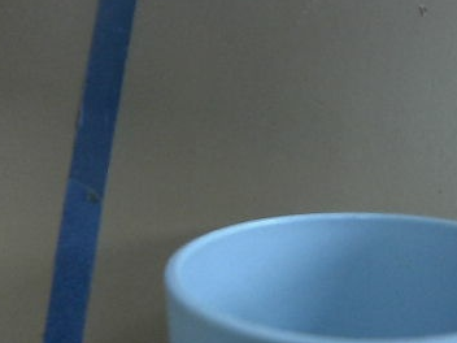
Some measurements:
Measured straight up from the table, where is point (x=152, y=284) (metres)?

0.000 metres

